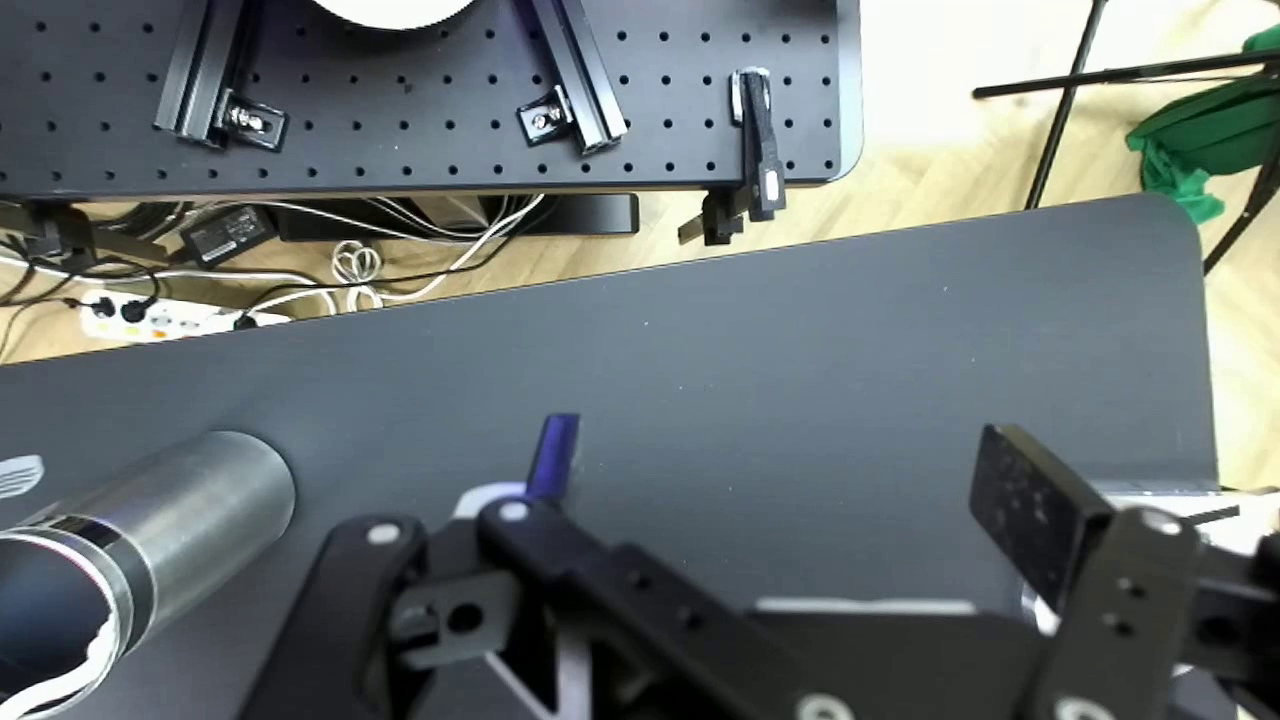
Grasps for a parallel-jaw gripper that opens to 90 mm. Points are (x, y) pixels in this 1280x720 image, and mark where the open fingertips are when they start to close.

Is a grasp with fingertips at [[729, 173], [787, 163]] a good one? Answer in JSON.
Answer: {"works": true}

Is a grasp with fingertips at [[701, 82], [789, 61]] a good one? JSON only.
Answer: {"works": false, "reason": "slips"}

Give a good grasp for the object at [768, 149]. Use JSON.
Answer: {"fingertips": [[729, 148], [783, 143]]}

